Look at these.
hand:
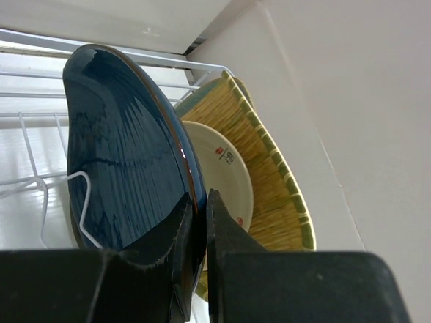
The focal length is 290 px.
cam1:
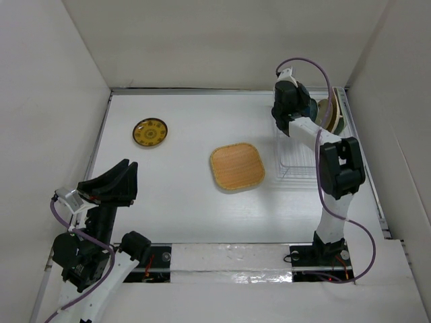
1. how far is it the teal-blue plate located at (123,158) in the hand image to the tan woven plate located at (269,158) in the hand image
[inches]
around 4.8 inches
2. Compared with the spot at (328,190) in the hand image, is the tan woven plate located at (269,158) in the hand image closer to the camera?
yes
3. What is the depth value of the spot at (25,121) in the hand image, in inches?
around 11.2 inches
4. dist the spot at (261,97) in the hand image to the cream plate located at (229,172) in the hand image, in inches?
around 9.1 inches
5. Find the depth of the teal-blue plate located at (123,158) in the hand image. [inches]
around 7.5 inches
